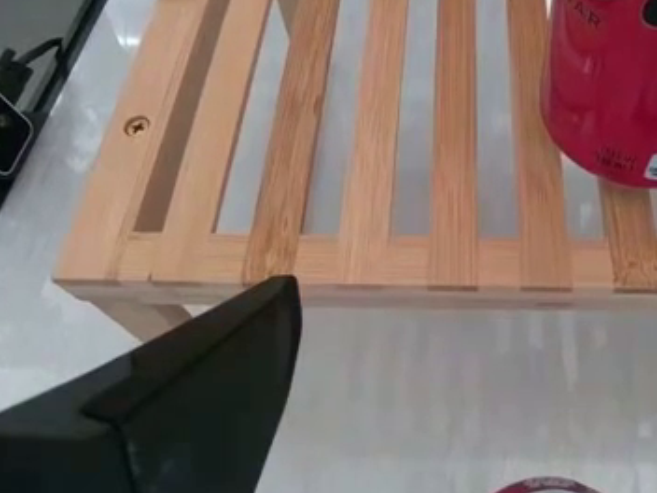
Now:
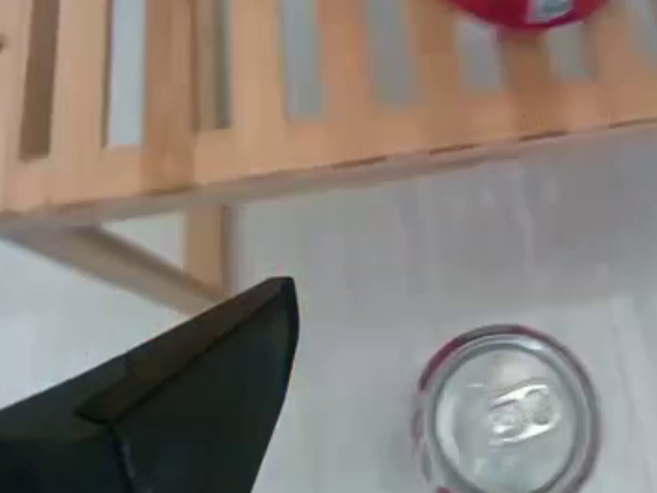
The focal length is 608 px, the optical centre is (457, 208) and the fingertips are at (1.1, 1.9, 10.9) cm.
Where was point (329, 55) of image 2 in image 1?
[439, 181]
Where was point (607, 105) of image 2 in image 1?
out of view
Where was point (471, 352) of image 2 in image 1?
out of view
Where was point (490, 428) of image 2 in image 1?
out of view
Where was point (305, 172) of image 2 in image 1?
[397, 289]
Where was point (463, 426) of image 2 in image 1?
out of view
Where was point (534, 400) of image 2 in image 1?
out of view
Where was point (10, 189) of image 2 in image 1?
[119, 259]
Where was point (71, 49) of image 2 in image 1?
[202, 140]
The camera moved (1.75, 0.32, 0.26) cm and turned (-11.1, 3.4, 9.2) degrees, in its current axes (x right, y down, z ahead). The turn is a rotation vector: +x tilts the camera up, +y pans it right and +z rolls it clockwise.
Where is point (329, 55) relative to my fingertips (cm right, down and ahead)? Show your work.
Same point in image 1: (439, 181)
Lens distortion: small
Corrected for the turn = (439, 181) rotated by (11.1, -3.4, -9.2) degrees = (388, 67)
Parallax in x = 388 - 329 = 59 px
Pixels from centre = 388 - 457 = -69 px
Depth = (focal length * move right - pixels from centre * move ahead) / parallax = (608 * 1.75 - (-69) * 0.26) / 59 = (1064 - (-17.94)) / 59 = 1081.94 / 59 = 18.3 cm
Right of the camera = (x - centre x) * depth / focal length = (329 - 457) * 18.3 / 608 = -3.9 cm
Down from the camera = (y - centre y) * depth / focal length = (55 - 208) * 18.3 / 608 = -4.6 cm
From the fingertips = (right, down, depth) - fingertips = (-3.9, -4.6, 18.3) - (1.1, 1.9, 10.9) = (-5.0, -6.5, 7.4) cm
Would the fingertips close on that exact spot? no
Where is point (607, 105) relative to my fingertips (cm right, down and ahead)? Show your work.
Same point in image 1: out of view, so can't triangulate
Estimated depth: about 17.9 cm
Right of the camera = (x - centre x) * depth / focal length = (607 - 457) * 17.9 / 608 = 4.4 cm
Down from the camera = (y - centre y) * depth / focal length = (105 - 208) * 17.9 / 608 = -3.0 cm
From the fingertips = (right, down, depth) - fingertips = (4.4, -3.0, 17.9) - (1.1, 1.9, 10.9) = (3.3, -4.9, 7.0) cm
Would the fingertips close on that exact spot? no
